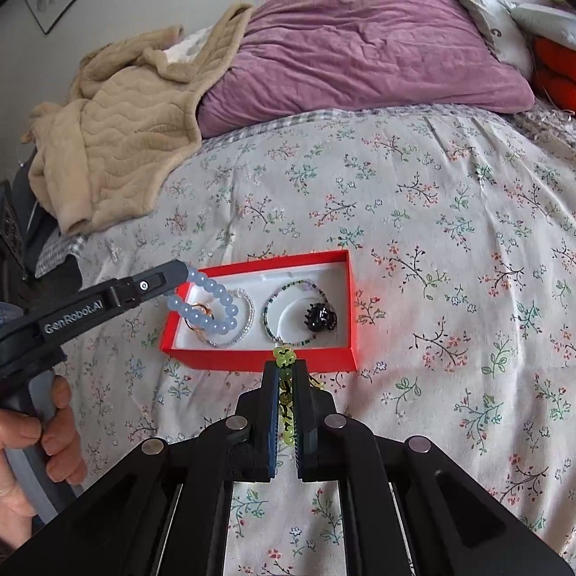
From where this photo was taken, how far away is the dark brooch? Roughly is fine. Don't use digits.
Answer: Twenty-two centimetres
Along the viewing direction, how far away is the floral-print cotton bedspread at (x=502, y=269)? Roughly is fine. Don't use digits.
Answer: Twenty-one centimetres
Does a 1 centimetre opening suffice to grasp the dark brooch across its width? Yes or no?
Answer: No
